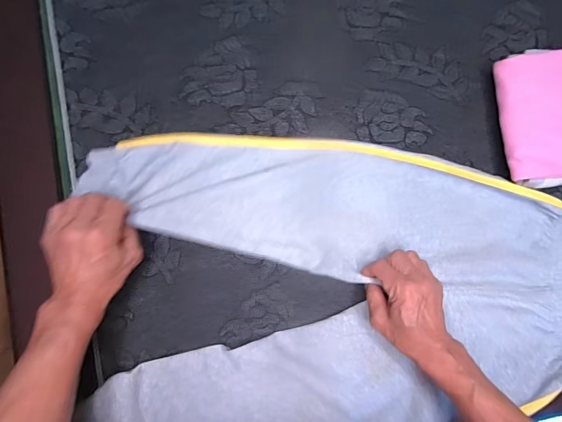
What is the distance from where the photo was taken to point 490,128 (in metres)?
0.460

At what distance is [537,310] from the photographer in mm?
420

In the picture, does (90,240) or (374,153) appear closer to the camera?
(90,240)

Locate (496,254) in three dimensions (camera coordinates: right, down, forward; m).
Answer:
(0.263, 0.053, 0.418)

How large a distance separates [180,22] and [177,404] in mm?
451

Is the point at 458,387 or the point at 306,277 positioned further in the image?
the point at 306,277

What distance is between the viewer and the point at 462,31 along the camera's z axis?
1.549ft

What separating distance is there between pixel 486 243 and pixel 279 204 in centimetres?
26.3

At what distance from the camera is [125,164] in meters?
0.446

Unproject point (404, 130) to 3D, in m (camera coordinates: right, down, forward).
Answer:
(0.162, -0.103, 0.466)

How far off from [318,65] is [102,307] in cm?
36.9

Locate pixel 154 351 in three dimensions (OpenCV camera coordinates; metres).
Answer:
(-0.142, 0.162, 0.436)

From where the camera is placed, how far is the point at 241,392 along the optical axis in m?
0.424

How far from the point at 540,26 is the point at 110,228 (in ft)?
1.908

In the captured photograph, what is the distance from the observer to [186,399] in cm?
42.6

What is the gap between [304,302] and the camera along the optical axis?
44.5 centimetres

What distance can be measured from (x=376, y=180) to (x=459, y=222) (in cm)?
11.9

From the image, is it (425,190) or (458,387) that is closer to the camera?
(458,387)

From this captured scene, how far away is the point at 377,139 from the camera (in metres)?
0.465

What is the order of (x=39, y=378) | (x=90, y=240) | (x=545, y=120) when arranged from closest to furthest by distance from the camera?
1. (x=39, y=378)
2. (x=90, y=240)
3. (x=545, y=120)

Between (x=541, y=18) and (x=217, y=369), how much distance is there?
0.610 meters

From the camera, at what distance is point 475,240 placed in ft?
1.434

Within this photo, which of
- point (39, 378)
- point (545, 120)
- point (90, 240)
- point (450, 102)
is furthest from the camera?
point (450, 102)
